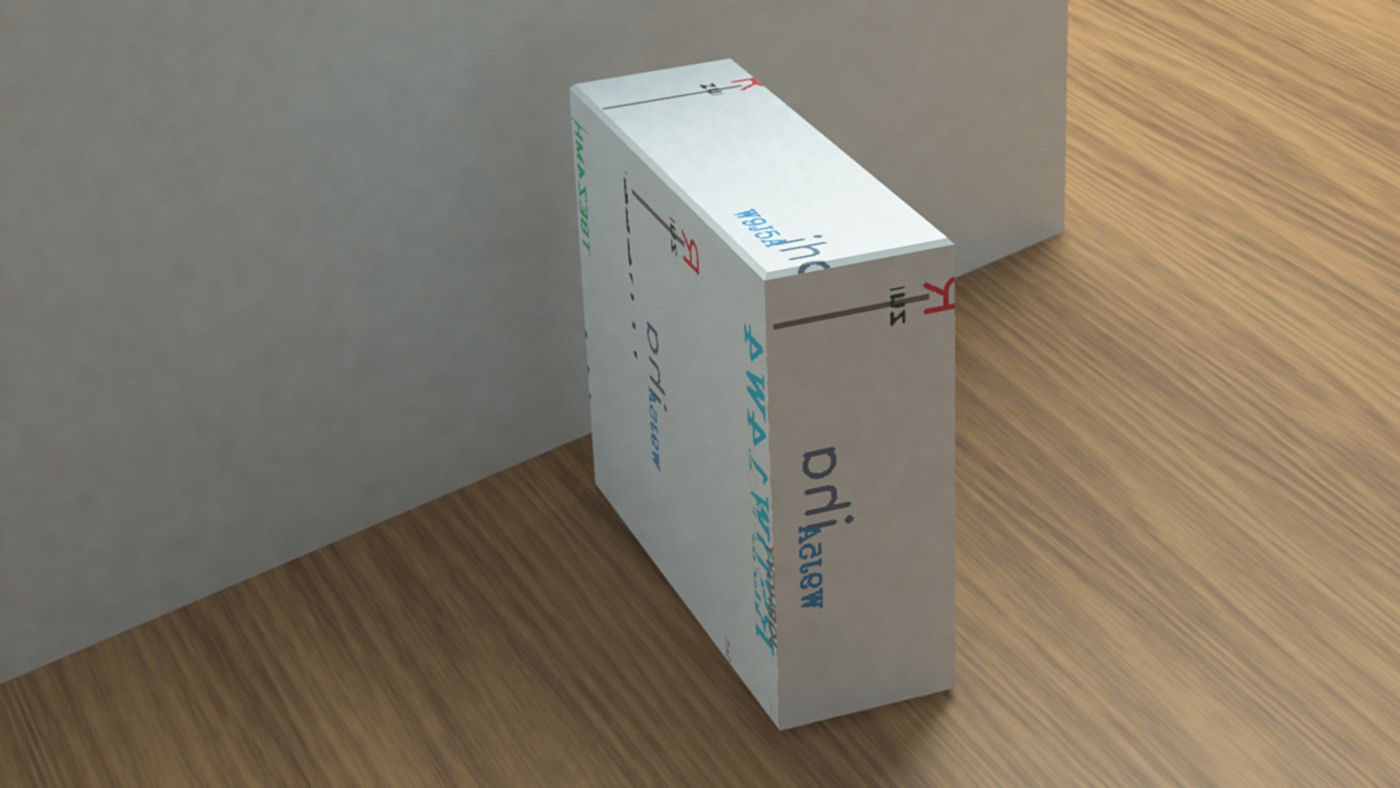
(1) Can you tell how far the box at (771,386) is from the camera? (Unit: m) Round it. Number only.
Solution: 0.38
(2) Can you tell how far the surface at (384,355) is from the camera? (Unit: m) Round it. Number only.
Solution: 0.45
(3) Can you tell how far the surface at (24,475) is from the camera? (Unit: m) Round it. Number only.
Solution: 0.42
